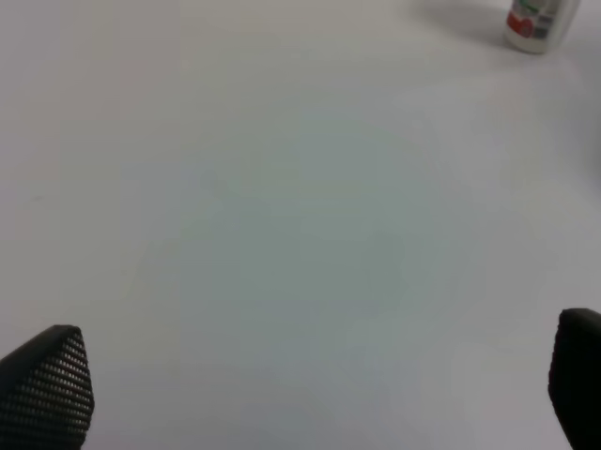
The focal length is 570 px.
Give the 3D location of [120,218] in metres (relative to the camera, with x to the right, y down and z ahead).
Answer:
(-0.132, -0.005, 0.415)

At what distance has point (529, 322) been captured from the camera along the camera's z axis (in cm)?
38.0

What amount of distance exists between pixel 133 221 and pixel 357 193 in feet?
0.545

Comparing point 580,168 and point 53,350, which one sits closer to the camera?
point 53,350

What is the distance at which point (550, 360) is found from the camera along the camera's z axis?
37.3 centimetres

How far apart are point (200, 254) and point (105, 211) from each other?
8.0 cm

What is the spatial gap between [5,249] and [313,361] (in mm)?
224

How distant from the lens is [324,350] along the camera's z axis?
36.4 cm

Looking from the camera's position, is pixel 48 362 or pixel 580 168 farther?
pixel 580 168

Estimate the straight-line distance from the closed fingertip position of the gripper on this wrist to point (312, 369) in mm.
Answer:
243

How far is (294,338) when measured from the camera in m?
0.367

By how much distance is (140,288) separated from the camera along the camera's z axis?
0.384 meters

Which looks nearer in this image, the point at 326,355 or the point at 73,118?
the point at 326,355

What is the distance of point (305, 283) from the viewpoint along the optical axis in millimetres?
390

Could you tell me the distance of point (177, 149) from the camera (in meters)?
0.455

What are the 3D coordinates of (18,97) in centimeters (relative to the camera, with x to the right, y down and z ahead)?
(-23.7, -10.8, 48.1)

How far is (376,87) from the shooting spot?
503 millimetres

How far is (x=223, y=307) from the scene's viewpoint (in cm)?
37.8

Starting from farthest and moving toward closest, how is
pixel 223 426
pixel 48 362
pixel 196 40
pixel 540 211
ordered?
pixel 196 40, pixel 540 211, pixel 223 426, pixel 48 362

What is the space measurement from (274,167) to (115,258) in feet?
0.452

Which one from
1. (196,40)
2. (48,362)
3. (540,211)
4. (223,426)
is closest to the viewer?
(48,362)

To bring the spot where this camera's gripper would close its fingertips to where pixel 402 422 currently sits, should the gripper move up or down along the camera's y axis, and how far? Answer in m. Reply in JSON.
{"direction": "down", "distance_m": 0.088}

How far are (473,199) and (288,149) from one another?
0.489ft

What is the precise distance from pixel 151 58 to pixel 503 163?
0.317m

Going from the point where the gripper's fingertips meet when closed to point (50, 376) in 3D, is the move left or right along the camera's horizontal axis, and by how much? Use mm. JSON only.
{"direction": "left", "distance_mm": 49}

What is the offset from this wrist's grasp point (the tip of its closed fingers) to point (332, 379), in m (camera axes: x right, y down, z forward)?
(0.015, 0.066, 0.233)

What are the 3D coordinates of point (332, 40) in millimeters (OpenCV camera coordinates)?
(28, -173, 536)
